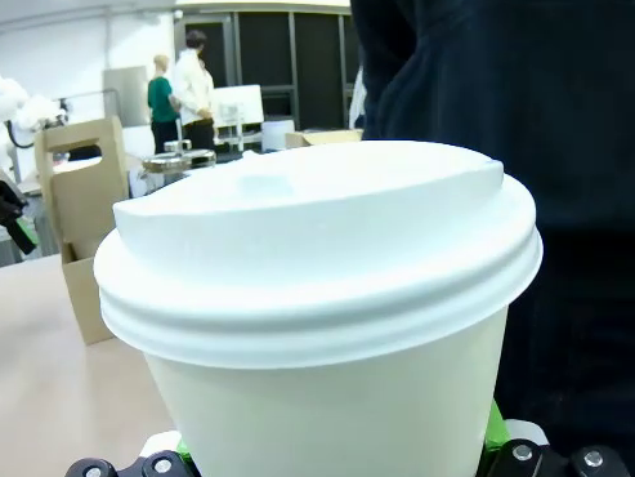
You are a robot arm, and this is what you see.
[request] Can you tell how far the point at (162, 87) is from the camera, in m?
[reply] roughly 4.29 meters
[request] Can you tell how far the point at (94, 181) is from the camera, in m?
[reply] roughly 0.50 meters
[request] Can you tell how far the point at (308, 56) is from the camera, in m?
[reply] roughly 6.19 meters
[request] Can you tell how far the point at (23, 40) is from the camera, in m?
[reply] roughly 4.77 meters
